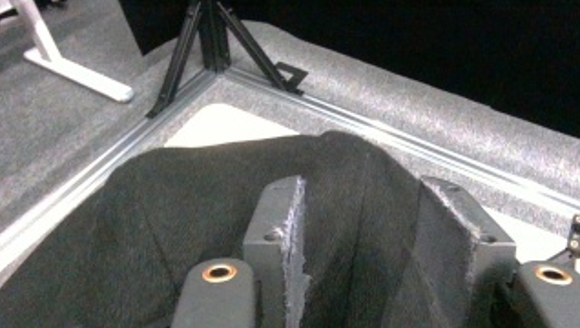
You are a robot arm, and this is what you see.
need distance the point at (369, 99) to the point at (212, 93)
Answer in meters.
0.608 meters

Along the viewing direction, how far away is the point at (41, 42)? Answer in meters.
1.579 meters

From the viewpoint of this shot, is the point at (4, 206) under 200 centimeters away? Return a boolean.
true

